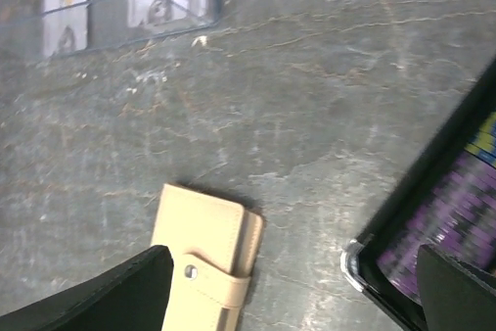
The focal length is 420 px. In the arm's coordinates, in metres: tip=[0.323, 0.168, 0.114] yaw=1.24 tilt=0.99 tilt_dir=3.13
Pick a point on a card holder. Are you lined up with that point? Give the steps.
Card holder: pixel (208, 230)
Spot straight below the gripper: (354, 243)
Error right in the image: about -0.105 m
Error up in the image: about 0.005 m
Image right, in the arm's axes = (cos(yaw), sin(yaw)) = (cos(1.24), sin(1.24)) = (0.325, 0.946)
Image up, in the arm's axes = (-sin(yaw), cos(yaw)) = (-0.946, 0.325)
Move = error right * image right + error up * image up = -0.105 * (0.325, 0.946) + 0.005 * (-0.946, 0.325) = (-0.039, -0.098) m
New position = tip + move = (0.323, 0.168) + (-0.039, -0.098) = (0.284, 0.070) m
Distance to move = sqrt((-0.039)^2 + (-0.098)^2) = 0.105 m
Lined up (within 0.02 m)? 0.105 >= 0.02, so no
